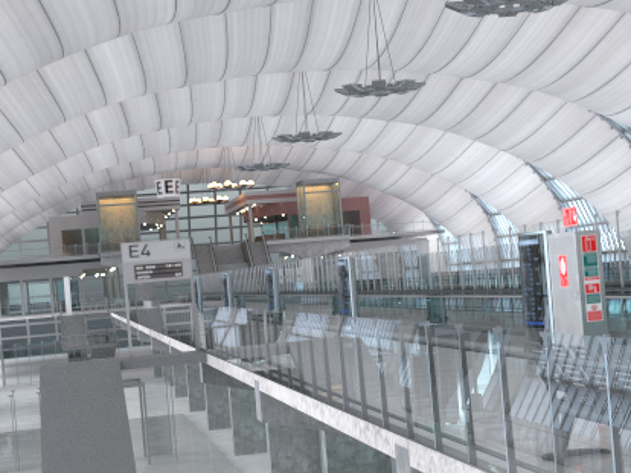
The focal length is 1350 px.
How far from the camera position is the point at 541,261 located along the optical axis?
61.0ft

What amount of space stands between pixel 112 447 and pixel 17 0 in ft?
67.8

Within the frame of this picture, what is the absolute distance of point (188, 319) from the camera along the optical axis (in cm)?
3429

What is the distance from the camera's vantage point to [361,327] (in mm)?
13633

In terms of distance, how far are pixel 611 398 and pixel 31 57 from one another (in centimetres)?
4118

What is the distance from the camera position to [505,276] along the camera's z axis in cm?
2886

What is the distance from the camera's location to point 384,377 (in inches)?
503

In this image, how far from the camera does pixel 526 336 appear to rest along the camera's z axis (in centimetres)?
860

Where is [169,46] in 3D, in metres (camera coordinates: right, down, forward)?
(-6.47, -8.52, 62.02)

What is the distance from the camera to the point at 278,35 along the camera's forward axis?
63365mm

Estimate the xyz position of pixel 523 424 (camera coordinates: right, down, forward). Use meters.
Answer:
(1.37, 1.24, 8.79)

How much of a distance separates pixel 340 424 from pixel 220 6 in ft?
116

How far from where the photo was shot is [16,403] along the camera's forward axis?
1969 inches

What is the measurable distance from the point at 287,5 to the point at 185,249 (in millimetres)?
31377

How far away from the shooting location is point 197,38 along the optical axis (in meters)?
62.0

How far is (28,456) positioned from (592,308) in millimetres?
36450

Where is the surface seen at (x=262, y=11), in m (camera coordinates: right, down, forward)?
(-2.29, -10.04, 61.27)
